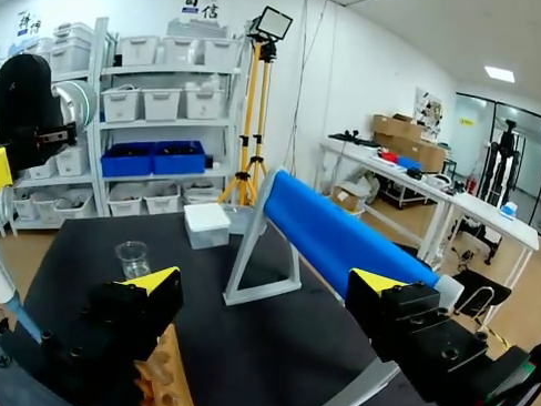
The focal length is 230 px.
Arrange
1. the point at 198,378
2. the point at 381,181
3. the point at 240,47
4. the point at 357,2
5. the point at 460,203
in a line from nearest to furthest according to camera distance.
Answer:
1. the point at 198,378
2. the point at 460,203
3. the point at 240,47
4. the point at 357,2
5. the point at 381,181

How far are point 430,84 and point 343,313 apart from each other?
482.5 centimetres

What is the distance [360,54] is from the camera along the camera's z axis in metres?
2.53

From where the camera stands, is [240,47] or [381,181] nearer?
[240,47]

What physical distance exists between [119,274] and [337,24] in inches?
126.45

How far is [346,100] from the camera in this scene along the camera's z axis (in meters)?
2.73

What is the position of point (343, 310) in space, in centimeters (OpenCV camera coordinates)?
(14.9, 22.1, 42.9)

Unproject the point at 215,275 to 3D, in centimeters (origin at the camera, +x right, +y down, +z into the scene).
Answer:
(-12.1, 16.2, 49.4)

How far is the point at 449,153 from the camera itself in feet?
12.67

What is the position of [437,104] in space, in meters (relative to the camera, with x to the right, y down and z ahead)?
(3.415, -1.928, 3.547)

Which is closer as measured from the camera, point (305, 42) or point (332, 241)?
point (332, 241)

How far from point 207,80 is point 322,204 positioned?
1497 mm

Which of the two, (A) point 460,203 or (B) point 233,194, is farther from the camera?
(B) point 233,194

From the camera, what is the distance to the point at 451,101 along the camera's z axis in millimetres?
3819

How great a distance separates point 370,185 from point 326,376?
2.85m

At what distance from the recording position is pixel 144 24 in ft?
4.84

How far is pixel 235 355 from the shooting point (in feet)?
1.05

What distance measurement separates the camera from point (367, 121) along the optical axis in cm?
301.5

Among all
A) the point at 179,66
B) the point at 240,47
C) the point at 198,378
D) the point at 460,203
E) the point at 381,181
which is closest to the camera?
the point at 198,378

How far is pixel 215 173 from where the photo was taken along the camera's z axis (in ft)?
6.15

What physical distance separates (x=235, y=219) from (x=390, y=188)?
2939 millimetres

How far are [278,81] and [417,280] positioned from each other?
253.8cm

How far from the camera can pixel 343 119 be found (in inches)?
111.40
